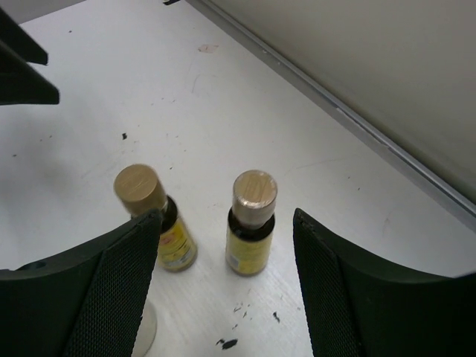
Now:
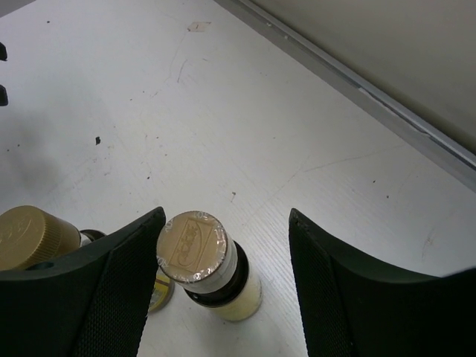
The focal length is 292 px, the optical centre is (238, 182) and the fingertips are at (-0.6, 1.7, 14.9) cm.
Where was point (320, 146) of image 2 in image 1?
[308, 150]
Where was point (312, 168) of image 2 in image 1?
[302, 166]
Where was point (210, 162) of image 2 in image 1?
[222, 158]
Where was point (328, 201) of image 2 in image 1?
[315, 191]
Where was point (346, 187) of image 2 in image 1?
[328, 181]
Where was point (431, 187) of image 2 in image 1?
[390, 183]
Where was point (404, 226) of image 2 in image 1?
[371, 210]
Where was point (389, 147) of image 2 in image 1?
[360, 153]
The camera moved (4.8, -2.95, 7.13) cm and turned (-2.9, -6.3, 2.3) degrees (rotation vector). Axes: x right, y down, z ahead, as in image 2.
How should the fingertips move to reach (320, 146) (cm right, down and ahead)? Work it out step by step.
Match in image 1: (308, 150)
Lens distortion: small
Corrected for the turn = (308, 150) rotated by (2.9, 6.3, -2.3) degrees = (342, 130)
Parallax in x = 342 − 320 = 22 px
Pixels from centre = 342 − 238 = 104 px
Depth = (focal length × move right − pixels from centre × move ahead) ÷ parallax = (292 × 4.8 − 104 × 7.13) ÷ 22 = (1401.6 − 741.52) ÷ 22 = 660.08 ÷ 22 = 30.0 cm
Right of the camera = (x − centre x) × depth ÷ focal length = (320 − 238) × 30.0 ÷ 292 = 8.4 cm
Down from the camera = (y − centre y) × depth ÷ focal length = (146 − 182) × 30.0 ÷ 292 = -3.7 cm
From the fingertips = (right, down, depth) − fingertips = (8.4, -3.7, 30.0) − (-0.6, 1.7, 14.9) = (9.0, -5.4, 15.1) cm
Between the fingers? no
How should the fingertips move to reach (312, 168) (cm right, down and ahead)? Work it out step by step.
Match in image 1: (302, 166)
Lens distortion: small
Corrected for the turn = (302, 166) rotated by (2.9, 6.3, -2.3) degrees = (336, 147)
Parallax in x = 336 − 312 = 24 px
Pixels from centre = 336 − 238 = 98 px
Depth = (focal length × move right − pixels from centre × move ahead) ÷ parallax = (292 × 4.8 − 98 × 7.13) ÷ 24 = (1401.6 − 698.74) ÷ 24 = 702.86 ÷ 24 = 29.3 cm
Right of the camera = (x − centre x) × depth ÷ focal length = (312 − 238) × 29.3 ÷ 292 = 7.4 cm
Down from the camera = (y − centre y) × depth ÷ focal length = (168 − 182) × 29.3 ÷ 292 = -1.4 cm
From the fingertips = (right, down, depth) − fingertips = (7.4, -1.4, 29.3) − (-0.6, 1.7, 14.9) = (8.0, -3.1, 14.4) cm
Between the fingers? no
